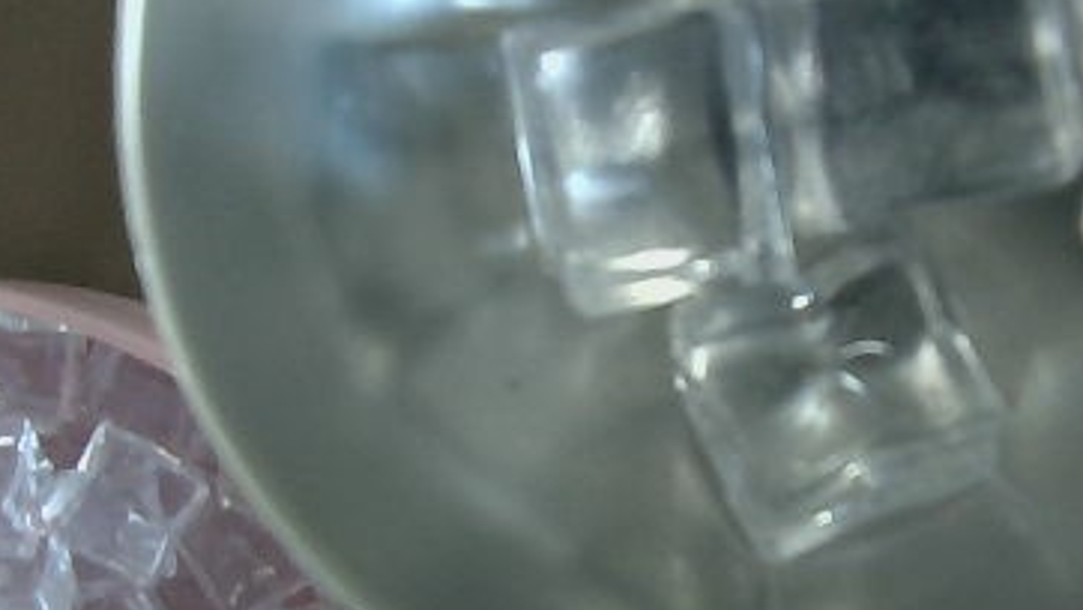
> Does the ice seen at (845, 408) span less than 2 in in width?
yes
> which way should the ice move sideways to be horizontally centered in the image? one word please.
left
